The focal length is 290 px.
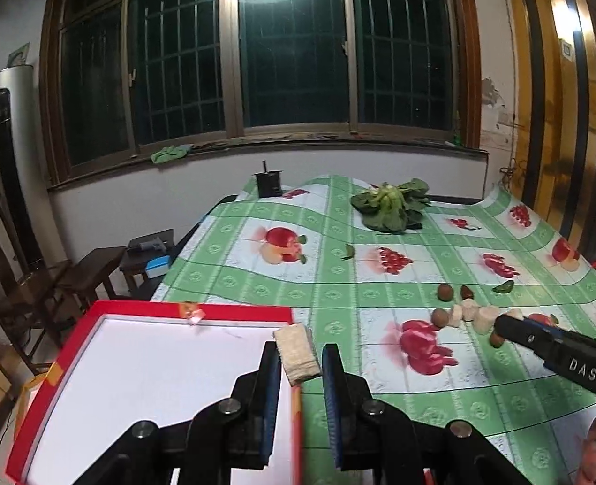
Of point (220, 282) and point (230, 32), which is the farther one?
point (230, 32)

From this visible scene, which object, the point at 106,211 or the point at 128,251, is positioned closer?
the point at 128,251

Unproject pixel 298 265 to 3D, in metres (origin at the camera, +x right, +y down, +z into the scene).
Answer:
(0.000, 0.037, 0.455)

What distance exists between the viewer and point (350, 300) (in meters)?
0.376

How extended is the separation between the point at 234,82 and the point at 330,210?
1.172 metres

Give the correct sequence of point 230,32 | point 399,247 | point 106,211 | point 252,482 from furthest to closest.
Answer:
point 106,211 → point 230,32 → point 399,247 → point 252,482

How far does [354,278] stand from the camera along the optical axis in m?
0.425

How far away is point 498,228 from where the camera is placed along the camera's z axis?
0.598m

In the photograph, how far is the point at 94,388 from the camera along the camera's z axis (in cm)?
21.8

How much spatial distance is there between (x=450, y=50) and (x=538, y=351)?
1.730 meters

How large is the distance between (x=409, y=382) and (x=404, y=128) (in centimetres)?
150.7

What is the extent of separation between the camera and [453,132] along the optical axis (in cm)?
139.6

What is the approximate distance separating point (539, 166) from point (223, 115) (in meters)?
1.791

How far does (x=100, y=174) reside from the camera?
141.4cm

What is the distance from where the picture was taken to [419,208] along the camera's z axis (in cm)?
61.3

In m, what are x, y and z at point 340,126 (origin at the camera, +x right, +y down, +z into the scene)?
(0.225, -0.629, 1.467)

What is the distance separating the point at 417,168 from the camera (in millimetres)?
1410

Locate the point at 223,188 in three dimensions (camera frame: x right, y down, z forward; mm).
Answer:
(-385, -287, 1466)

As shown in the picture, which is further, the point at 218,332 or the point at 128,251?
the point at 128,251

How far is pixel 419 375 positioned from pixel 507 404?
10.4 cm

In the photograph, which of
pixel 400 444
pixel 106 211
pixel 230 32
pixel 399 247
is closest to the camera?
pixel 400 444

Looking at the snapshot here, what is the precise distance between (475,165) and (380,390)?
157.1cm

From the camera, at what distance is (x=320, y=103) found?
1.468m
